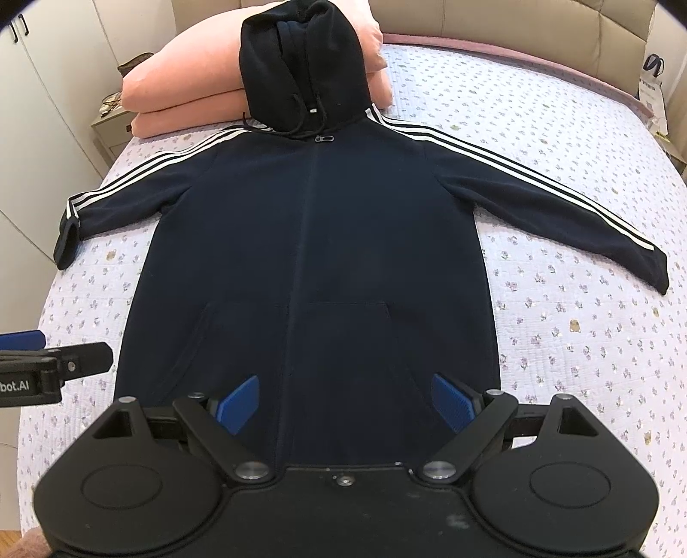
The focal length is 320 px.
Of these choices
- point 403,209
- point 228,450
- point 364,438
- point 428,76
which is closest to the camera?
point 228,450

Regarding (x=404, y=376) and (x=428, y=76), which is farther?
(x=428, y=76)

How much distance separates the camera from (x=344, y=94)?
49.2 centimetres

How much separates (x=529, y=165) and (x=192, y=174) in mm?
647

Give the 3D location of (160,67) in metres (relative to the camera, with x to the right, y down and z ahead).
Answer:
(-0.411, -0.510, 0.462)

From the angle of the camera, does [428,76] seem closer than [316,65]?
No

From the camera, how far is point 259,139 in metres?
0.525

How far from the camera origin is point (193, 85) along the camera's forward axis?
19.49 inches

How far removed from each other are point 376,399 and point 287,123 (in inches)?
19.51

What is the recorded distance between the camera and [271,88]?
0.480m

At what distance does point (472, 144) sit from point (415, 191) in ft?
0.649

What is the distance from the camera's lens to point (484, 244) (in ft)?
1.407

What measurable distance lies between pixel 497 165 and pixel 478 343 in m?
0.348

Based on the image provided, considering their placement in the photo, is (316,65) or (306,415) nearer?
(306,415)

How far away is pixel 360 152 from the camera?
503 millimetres

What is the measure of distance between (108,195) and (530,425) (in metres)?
0.742

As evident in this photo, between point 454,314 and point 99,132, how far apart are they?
1561mm

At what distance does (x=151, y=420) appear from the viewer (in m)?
0.077

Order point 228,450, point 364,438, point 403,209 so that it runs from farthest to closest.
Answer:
point 403,209, point 364,438, point 228,450

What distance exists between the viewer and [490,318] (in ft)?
1.222

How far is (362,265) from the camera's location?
41.0 cm

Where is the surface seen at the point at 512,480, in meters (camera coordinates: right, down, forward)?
(0.032, 0.035, 0.049)

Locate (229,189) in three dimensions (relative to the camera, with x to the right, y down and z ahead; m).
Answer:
(-0.195, -0.182, 0.473)
